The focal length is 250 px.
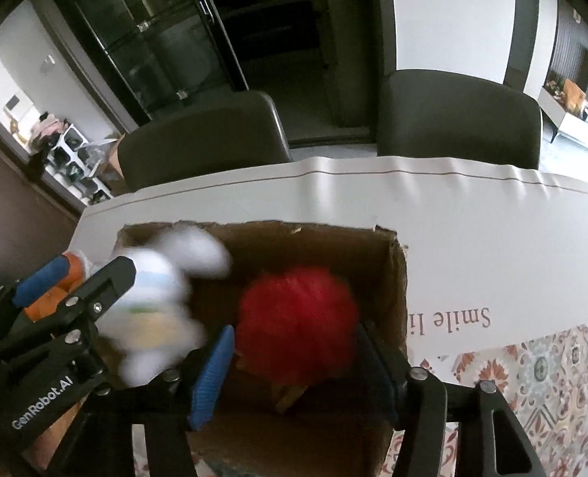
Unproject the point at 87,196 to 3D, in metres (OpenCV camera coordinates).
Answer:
(-1.588, -0.369, 1.441)

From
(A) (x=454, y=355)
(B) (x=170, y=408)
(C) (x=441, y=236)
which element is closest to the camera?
(B) (x=170, y=408)

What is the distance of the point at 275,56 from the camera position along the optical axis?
235.0 centimetres

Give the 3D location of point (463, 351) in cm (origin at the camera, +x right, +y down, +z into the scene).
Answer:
(19.3, 12.3, 21.6)

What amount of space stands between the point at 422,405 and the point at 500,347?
0.877 ft

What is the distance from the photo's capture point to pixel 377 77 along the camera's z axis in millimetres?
1107

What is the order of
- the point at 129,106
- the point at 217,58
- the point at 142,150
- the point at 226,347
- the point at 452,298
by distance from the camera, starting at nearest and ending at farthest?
1. the point at 226,347
2. the point at 452,298
3. the point at 142,150
4. the point at 217,58
5. the point at 129,106

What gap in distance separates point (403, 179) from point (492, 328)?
0.243m

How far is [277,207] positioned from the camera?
36.5cm

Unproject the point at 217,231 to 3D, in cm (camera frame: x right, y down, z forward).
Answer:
(-5.5, -0.6, 17.5)

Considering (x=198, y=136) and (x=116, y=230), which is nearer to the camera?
(x=198, y=136)

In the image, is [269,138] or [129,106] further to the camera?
[129,106]

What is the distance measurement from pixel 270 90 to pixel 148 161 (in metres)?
1.914

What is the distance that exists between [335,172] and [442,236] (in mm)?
184

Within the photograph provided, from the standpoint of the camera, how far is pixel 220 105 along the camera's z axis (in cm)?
36.0

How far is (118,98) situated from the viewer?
3.554ft

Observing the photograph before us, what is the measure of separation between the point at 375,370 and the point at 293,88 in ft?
7.417

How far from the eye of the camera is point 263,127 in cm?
37.4

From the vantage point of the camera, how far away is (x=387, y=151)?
1.295ft

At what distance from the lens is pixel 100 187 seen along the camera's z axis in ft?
4.496

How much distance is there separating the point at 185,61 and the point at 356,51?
877 millimetres

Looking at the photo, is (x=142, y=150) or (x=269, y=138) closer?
(x=269, y=138)

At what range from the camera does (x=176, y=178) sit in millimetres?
458
